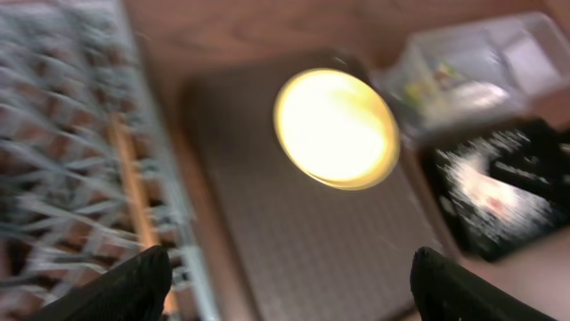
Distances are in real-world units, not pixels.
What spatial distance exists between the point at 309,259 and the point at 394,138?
226 millimetres

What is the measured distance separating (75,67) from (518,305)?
1.514 feet

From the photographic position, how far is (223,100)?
41.0 centimetres

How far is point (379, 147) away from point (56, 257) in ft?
1.404

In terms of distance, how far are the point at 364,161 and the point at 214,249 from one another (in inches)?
9.62

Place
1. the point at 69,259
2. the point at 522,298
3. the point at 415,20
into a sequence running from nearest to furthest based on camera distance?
the point at 69,259 → the point at 522,298 → the point at 415,20

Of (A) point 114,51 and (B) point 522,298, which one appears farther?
(B) point 522,298

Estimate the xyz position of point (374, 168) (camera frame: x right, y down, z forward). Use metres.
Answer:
(0.129, 0.012, 0.429)

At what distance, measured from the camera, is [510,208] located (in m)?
0.475

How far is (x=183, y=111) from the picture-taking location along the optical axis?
389 mm

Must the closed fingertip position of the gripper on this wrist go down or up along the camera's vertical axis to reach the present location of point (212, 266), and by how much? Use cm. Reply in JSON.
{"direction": "down", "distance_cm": 9.0}

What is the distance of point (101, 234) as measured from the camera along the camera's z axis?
0.315 metres

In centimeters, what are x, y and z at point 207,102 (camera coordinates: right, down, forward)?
(-11.1, -8.1, 40.3)

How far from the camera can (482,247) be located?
17.04 inches

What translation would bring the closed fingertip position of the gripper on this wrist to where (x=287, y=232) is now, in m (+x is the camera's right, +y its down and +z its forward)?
(0.001, 0.058, 0.280)

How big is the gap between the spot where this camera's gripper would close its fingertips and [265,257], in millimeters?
278

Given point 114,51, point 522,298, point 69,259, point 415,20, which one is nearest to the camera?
point 69,259

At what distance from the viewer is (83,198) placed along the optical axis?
1.046 ft

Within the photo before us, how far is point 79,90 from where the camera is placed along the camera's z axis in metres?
0.354

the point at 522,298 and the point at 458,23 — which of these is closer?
the point at 522,298

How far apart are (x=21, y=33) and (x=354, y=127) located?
45.5 centimetres

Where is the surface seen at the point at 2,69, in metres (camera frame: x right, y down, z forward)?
(-0.337, -0.109, 0.340)

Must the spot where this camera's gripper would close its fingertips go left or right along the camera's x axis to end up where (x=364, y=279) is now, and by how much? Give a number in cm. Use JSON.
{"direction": "right", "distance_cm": 10.3}

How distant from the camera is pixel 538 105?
577 mm

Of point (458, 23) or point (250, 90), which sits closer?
point (250, 90)

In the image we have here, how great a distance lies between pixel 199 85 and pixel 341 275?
32.2cm

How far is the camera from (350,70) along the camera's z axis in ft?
1.570
